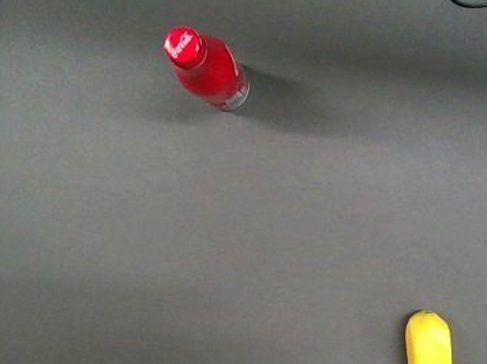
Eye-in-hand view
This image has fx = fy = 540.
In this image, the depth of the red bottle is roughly 404 millimeters.
